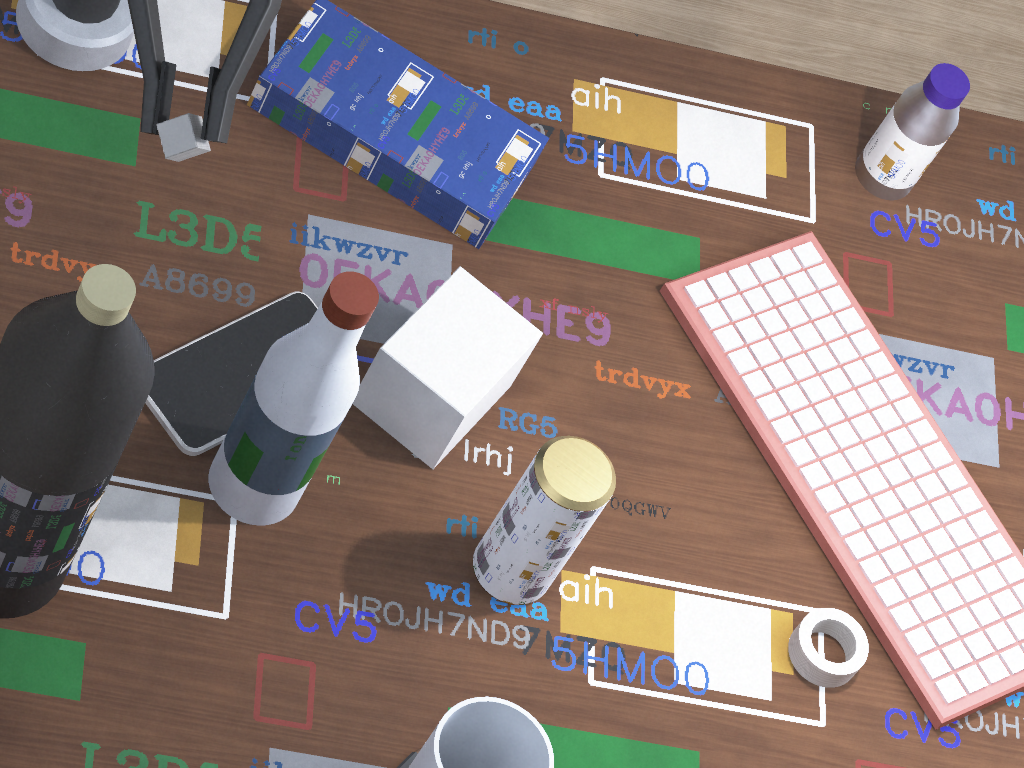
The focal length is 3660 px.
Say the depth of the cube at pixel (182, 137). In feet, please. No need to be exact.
Depth: 7 ft.
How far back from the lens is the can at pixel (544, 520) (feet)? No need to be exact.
7 ft or so.
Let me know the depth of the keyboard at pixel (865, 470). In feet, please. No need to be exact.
About 8 ft from the camera.
